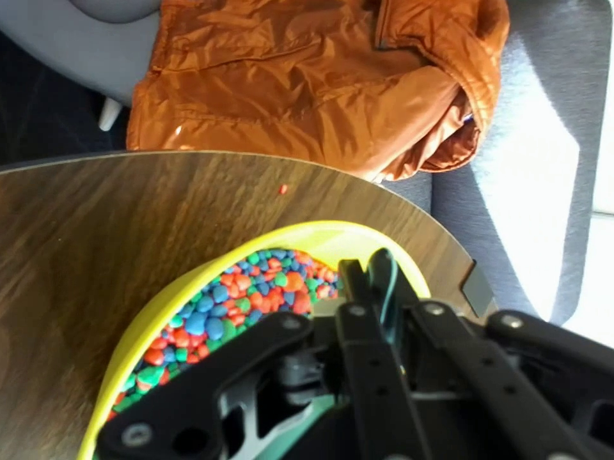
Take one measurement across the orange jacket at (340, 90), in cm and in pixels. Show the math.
Real size ≈ 56.2 cm
Edge pixels: (134, 90), (499, 90)
Apparent size = 499 - 134 = 365 px
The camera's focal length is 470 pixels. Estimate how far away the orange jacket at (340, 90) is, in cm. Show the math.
Distance from the camera = focal length × real size / apparent size = 470 × 56.2 / 365 = 72.4 cm
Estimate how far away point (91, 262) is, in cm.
18.3
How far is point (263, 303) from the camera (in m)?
0.196
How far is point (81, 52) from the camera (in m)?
0.721
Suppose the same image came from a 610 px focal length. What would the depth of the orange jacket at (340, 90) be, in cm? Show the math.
Distance from the camera = focal length × real size / apparent size = 610 × 56.2 / 365 = 93.9 cm
